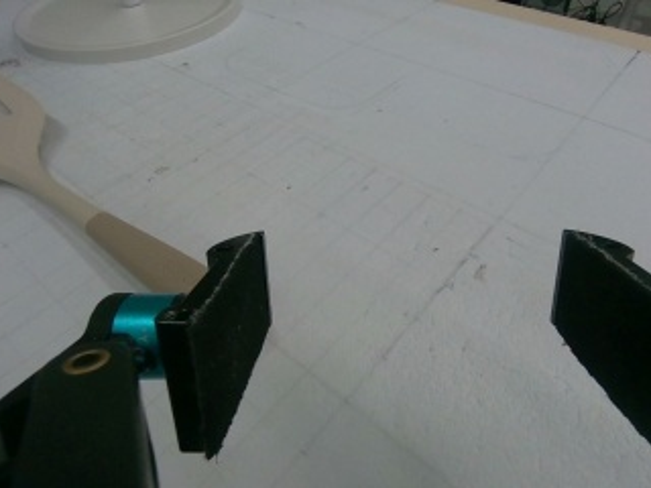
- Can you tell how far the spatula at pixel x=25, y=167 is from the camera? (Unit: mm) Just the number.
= 284
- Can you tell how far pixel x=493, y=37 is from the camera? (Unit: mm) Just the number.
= 379
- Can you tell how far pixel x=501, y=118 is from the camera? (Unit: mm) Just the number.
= 293
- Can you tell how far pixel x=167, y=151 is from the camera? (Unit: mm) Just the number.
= 296
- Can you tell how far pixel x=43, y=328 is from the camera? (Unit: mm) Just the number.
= 209
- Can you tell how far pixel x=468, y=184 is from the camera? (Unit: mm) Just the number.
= 250
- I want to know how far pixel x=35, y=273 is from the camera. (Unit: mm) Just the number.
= 233
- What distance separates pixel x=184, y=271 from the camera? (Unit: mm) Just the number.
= 209
